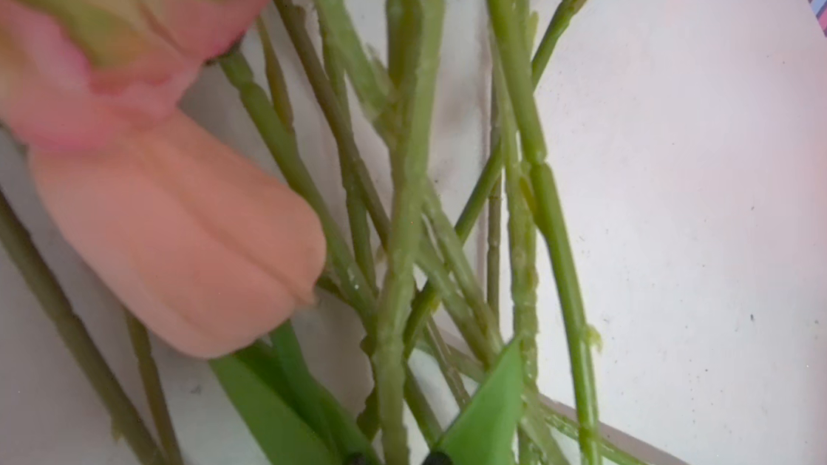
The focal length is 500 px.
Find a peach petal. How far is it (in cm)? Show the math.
Position in the image: (179, 241)
Endpoints: (110, 146), (281, 322)
Apparent size = √((281 - 110)² + (322 - 146)²) = 245 px
True size ≈ 3.6 cm
Depth = focal length × true size / apparent size = 500 × 3.6 / 245 = 7.3 cm
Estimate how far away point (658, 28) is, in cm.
22.8
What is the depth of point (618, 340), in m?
0.201
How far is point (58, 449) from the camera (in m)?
0.096
